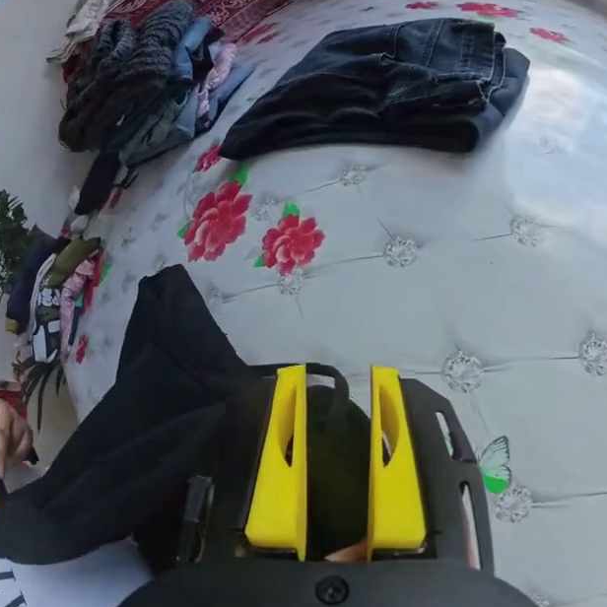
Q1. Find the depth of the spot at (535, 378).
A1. 151 mm

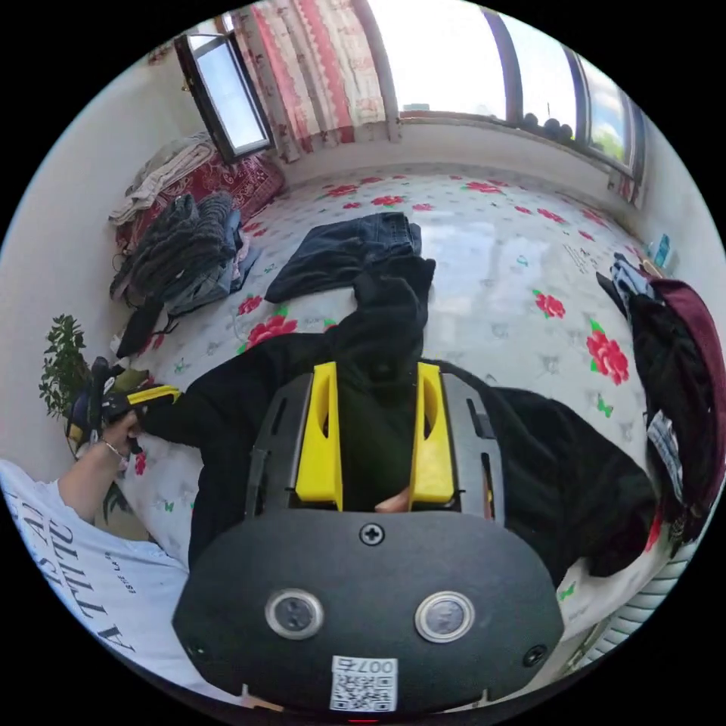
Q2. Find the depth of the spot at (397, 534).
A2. 44 mm

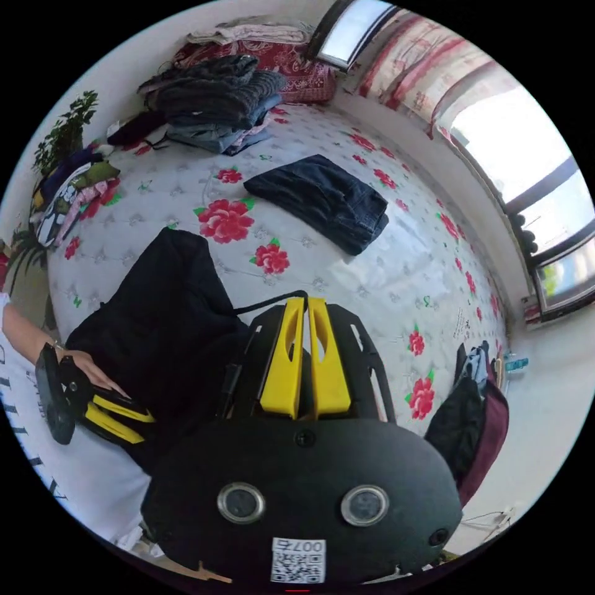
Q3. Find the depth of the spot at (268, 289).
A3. 347 mm

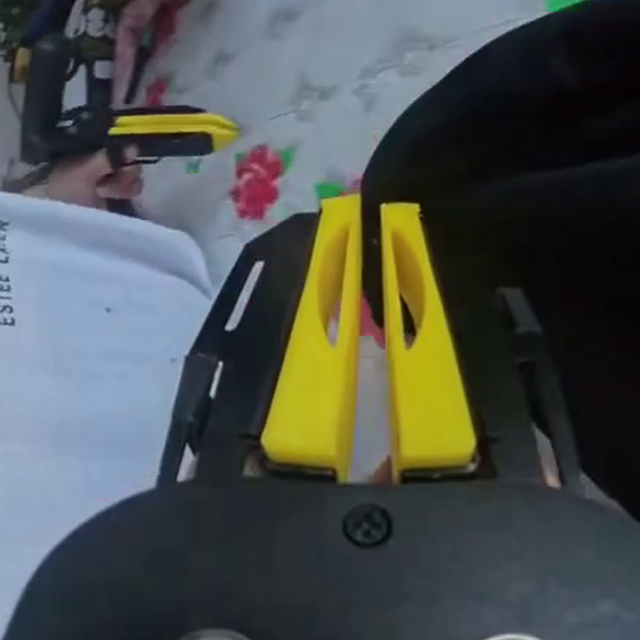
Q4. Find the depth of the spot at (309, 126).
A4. 331 mm

